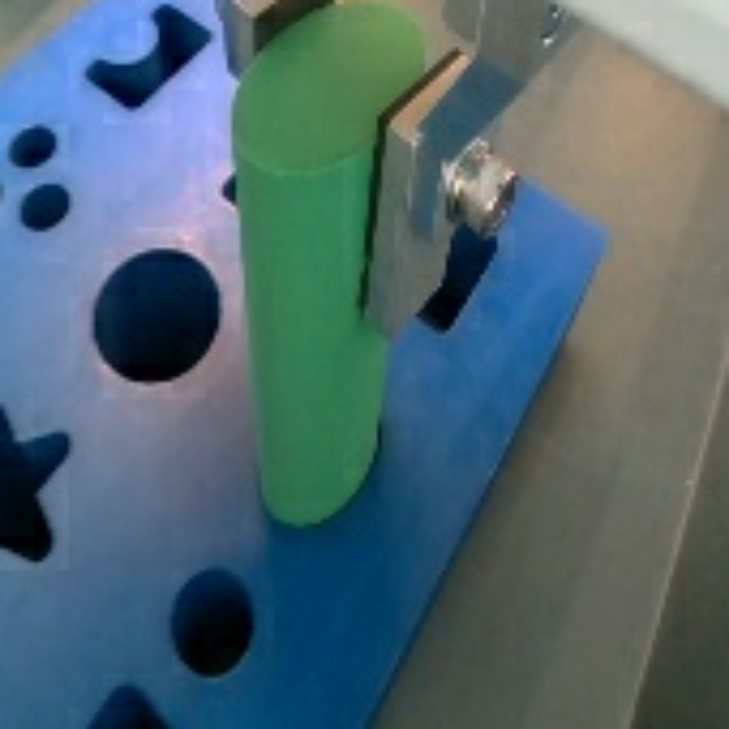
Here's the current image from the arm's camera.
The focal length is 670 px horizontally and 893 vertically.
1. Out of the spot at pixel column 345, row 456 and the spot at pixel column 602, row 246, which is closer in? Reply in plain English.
The spot at pixel column 345, row 456 and the spot at pixel column 602, row 246 differ in depth, and the closer of them is the spot at pixel column 345, row 456.
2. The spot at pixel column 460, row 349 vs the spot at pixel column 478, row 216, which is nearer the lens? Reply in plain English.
Weighing the spot at pixel column 460, row 349 against the spot at pixel column 478, row 216 for camera distance, the nearer is the spot at pixel column 478, row 216.
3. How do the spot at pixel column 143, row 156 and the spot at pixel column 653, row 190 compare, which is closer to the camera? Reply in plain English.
In the depth comparison of the spot at pixel column 143, row 156 and the spot at pixel column 653, row 190, the closer one is the spot at pixel column 143, row 156.
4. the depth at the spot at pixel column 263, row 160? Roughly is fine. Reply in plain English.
The spot at pixel column 263, row 160 has a depth from the camera of 12 cm.
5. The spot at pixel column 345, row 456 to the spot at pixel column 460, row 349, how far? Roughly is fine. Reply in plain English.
Between the spot at pixel column 345, row 456 and the spot at pixel column 460, row 349, the distance is 7 cm.
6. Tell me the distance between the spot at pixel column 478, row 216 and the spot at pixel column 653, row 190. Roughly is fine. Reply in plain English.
As the crow flies, the spot at pixel column 478, row 216 to the spot at pixel column 653, row 190 is 26 cm.
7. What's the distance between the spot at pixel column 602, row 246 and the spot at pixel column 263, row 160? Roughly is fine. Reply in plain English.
The segment joining the spot at pixel column 602, row 246 and the spot at pixel column 263, row 160 has a length of 17 cm.
